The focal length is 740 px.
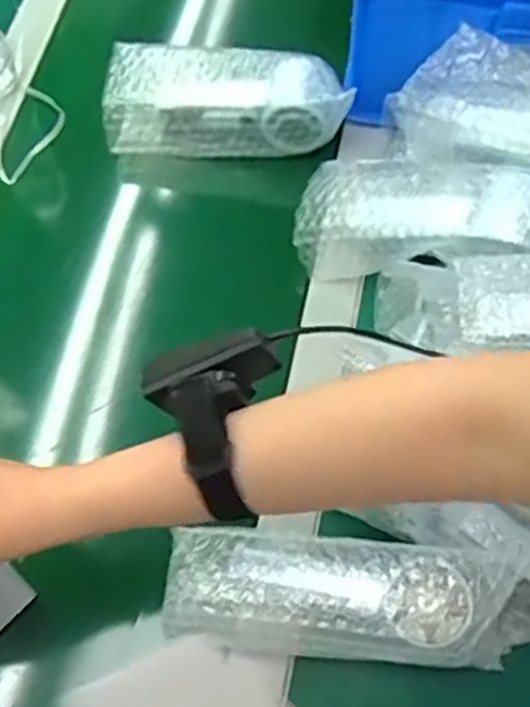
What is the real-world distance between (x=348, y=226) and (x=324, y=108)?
0.120 m

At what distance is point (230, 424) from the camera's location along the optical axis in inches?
14.42

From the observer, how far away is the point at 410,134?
0.599 metres

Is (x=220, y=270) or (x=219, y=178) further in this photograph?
(x=220, y=270)

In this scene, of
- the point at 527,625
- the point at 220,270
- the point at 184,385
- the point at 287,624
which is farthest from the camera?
the point at 220,270

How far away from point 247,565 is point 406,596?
0.098 metres

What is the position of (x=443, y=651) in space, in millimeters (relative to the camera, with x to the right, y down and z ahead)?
(105, 176, 432)

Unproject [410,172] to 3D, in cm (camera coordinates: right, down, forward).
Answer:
(10.7, -13.3, 55.8)

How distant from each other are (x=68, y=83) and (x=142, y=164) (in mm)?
723

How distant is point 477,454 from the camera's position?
0.315 meters

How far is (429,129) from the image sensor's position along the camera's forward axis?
22.52 inches

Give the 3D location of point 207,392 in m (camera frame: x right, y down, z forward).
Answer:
(-0.028, 0.019, 0.361)

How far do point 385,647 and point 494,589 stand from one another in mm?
73

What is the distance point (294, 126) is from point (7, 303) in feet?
1.385

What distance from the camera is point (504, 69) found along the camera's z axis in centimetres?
55.4

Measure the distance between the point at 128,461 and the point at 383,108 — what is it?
422 mm

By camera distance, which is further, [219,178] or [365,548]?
[219,178]

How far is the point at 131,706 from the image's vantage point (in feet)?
0.767

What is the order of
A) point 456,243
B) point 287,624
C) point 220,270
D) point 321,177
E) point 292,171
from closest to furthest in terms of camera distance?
point 287,624, point 456,243, point 321,177, point 292,171, point 220,270

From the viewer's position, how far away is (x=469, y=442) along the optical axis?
316mm

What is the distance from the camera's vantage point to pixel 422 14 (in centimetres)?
57.0

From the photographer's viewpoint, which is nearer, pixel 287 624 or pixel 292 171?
pixel 287 624

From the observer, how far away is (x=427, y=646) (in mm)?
433
